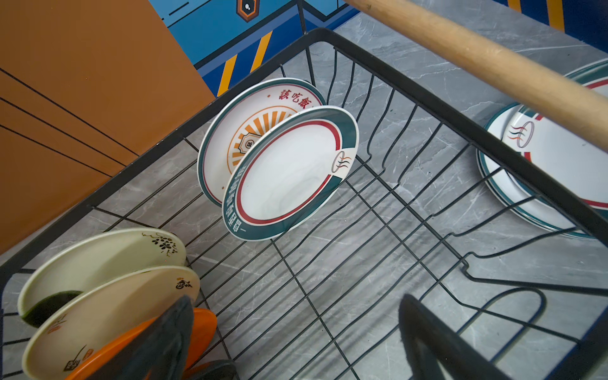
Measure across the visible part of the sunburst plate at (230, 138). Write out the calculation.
Real span ≈ 14.4 cm
Edges: (199, 179), (300, 79)
Span in the image = √((300 - 199)² + (179 - 79)²) = 142 px
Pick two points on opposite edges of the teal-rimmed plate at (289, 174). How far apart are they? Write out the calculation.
Real span ≈ 17.0 cm
Edges: (227, 228), (353, 117)
Span in the image = √((353 - 227)² + (228 - 117)²) = 168 px
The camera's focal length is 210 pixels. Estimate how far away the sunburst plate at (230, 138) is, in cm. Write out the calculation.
Depth = focal length × real span / span in the image = 210 × 14.4 / 142 = 21.3 cm
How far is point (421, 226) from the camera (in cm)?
28.2
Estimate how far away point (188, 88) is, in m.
0.416
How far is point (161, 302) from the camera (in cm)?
27.1
